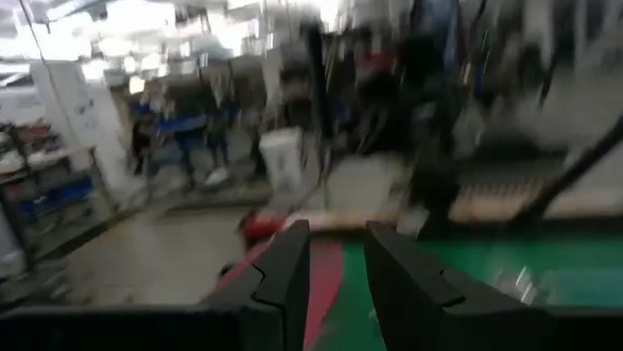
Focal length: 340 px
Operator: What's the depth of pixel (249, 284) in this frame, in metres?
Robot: 0.065 metres.
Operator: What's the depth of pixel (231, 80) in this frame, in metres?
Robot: 4.902 metres.
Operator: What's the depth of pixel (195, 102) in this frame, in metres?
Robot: 4.668 metres.
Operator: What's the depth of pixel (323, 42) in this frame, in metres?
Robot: 1.142 metres.
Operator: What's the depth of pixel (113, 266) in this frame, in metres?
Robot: 3.002 metres.
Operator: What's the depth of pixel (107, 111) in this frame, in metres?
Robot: 4.804 metres.
